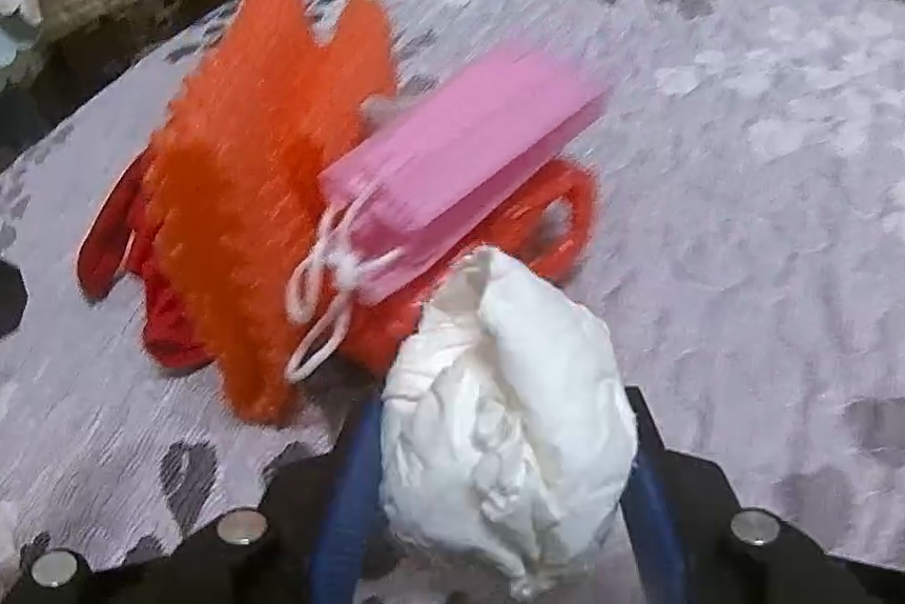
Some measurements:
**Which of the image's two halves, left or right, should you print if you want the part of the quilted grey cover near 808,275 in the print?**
right

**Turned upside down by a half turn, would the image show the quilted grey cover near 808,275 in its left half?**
yes

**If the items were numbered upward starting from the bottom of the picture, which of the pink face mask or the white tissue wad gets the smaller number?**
the white tissue wad

